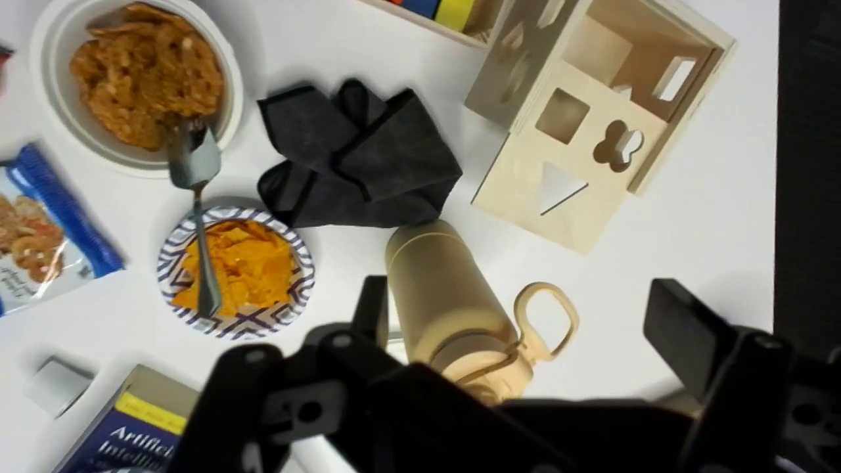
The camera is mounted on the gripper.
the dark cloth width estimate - 17.1 centimeters
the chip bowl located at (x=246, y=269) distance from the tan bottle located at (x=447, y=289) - 23.5 centimeters
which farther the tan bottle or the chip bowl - The chip bowl
